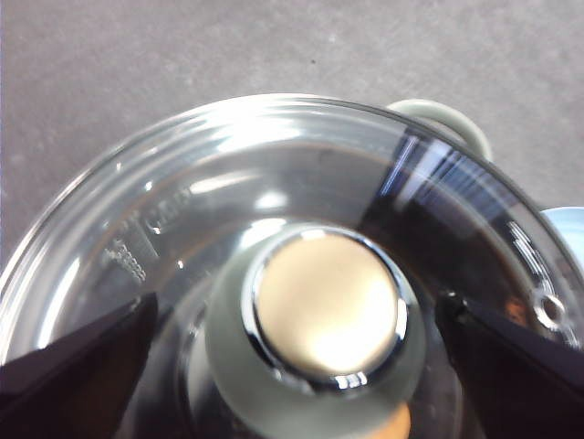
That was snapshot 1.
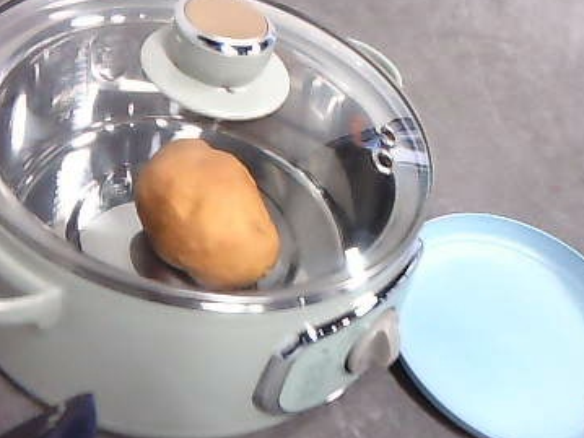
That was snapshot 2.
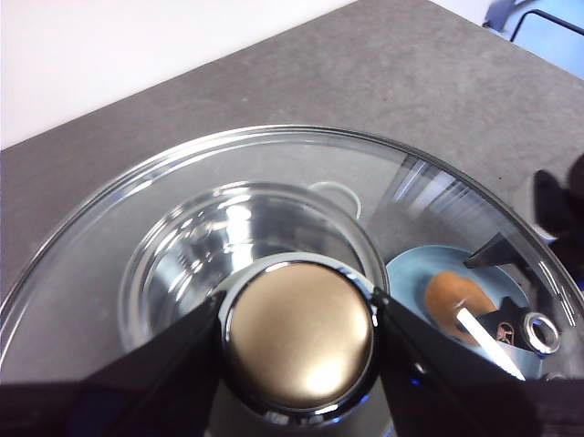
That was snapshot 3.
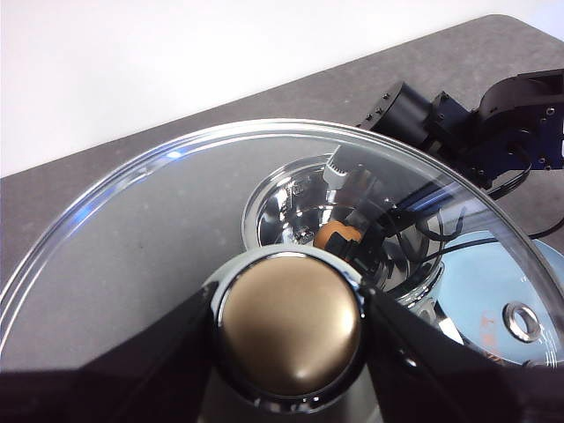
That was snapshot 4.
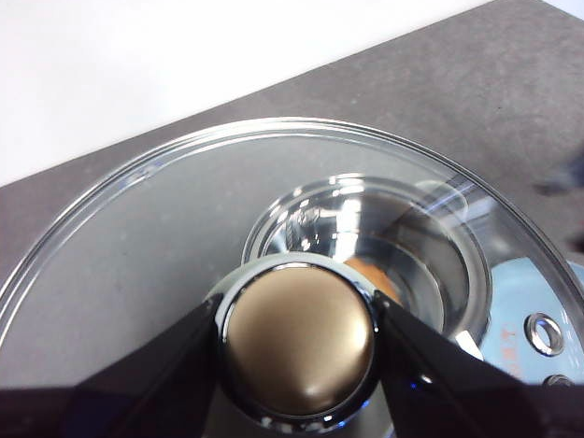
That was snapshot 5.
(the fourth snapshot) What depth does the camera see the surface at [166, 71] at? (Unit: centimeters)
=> 76.9
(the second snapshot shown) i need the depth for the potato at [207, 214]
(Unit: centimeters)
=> 39.6
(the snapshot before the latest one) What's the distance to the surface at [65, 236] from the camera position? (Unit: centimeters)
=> 17.9
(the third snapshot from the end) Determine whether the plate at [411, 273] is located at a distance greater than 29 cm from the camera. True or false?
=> True.
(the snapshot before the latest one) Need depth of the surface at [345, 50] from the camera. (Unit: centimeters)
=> 96.5
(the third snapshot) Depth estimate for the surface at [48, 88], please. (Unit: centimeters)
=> 63.7
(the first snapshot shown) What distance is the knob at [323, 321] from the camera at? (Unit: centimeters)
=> 11.3
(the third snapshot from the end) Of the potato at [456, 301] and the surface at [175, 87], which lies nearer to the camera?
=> potato at [456, 301]
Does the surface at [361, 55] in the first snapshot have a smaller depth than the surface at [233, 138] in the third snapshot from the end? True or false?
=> False.
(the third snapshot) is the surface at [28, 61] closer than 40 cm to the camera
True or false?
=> False.
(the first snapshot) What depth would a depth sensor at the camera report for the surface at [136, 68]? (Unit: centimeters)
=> 39.9
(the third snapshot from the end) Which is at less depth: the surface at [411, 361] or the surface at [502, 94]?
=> surface at [411, 361]
